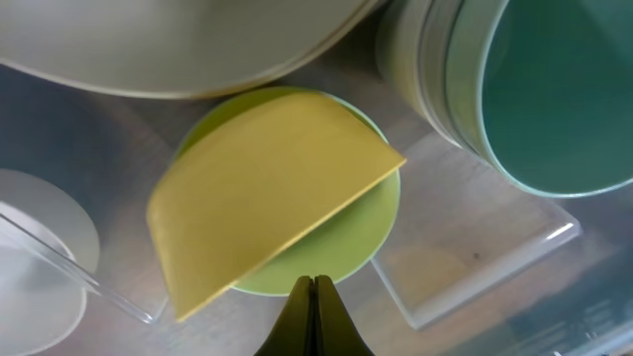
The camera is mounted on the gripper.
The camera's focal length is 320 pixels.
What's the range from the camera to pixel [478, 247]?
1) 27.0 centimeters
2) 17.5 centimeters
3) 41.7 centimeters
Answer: 1
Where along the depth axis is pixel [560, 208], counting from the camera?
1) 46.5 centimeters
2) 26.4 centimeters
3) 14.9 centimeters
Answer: 2
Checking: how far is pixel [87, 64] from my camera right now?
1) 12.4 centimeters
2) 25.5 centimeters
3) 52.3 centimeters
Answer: 1
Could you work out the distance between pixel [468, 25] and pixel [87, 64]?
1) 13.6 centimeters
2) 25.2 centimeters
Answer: 1
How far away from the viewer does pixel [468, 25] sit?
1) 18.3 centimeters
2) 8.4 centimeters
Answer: 2
